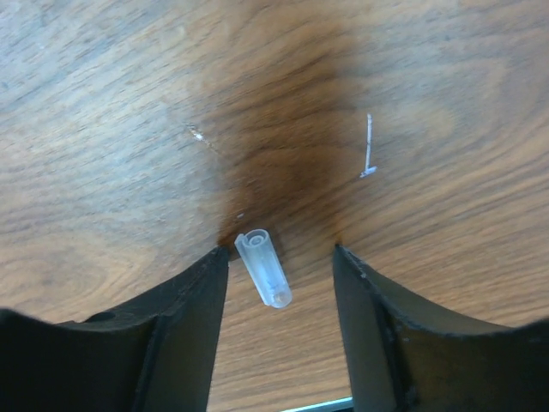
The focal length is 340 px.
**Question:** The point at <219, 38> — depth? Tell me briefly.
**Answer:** Estimated at 10.0 cm.

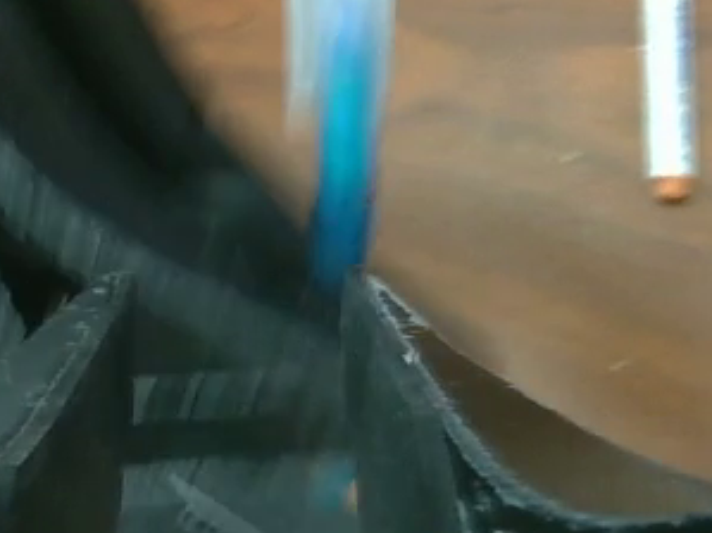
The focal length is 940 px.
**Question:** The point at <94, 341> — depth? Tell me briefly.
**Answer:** Estimated at 11.2 cm.

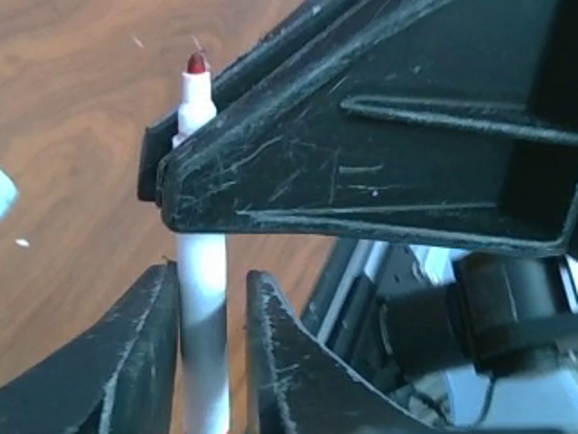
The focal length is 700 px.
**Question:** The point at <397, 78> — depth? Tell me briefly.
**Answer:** Estimated at 12.4 cm.

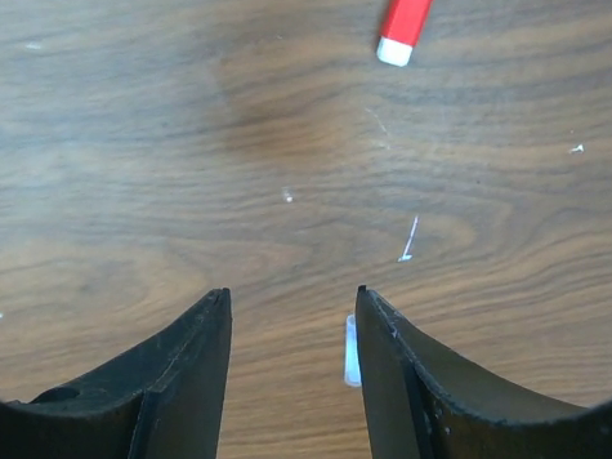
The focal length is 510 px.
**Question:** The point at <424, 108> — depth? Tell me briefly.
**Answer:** Estimated at 21.3 cm.

